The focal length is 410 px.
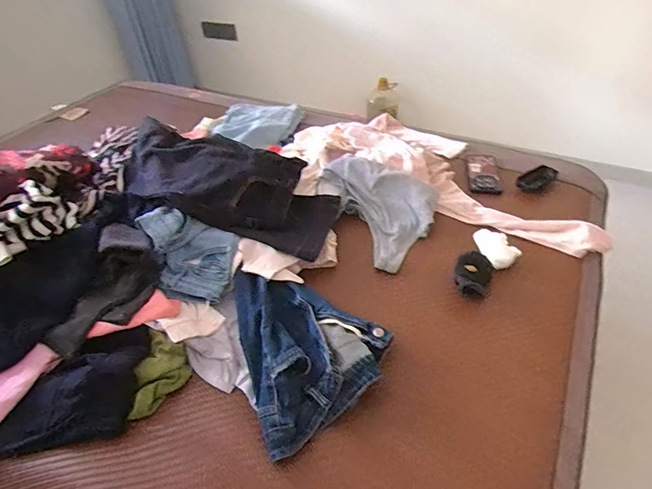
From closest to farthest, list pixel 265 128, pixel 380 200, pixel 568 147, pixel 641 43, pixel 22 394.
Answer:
pixel 22 394 < pixel 380 200 < pixel 265 128 < pixel 641 43 < pixel 568 147

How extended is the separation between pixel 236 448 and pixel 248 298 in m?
0.248

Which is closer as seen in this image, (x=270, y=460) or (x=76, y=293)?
(x=270, y=460)

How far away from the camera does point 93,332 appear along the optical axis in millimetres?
676

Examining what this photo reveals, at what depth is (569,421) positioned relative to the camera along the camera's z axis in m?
0.602

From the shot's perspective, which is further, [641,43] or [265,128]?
[641,43]

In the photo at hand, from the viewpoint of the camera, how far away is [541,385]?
63.1cm

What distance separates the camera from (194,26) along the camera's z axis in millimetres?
2279

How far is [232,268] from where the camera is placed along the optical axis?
2.565 ft

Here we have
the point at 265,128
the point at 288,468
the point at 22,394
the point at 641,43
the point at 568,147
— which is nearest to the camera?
the point at 288,468

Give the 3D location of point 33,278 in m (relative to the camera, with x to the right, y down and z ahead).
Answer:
(-0.543, 0.064, 0.761)

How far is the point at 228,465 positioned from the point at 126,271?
1.287 ft

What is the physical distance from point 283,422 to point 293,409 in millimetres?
25

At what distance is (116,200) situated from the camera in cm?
88.2

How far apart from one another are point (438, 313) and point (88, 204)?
75.8 cm

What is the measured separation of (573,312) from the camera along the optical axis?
0.713 metres

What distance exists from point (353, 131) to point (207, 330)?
0.686 metres

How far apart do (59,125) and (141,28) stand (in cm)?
119.0

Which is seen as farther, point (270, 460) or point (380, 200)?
point (380, 200)

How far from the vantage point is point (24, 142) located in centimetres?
139.4

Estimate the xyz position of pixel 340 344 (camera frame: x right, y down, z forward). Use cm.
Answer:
(2.3, 15.7, 64.3)

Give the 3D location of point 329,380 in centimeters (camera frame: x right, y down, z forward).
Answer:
(0.5, 20.4, 61.3)

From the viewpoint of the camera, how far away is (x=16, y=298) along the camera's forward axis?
0.743 meters
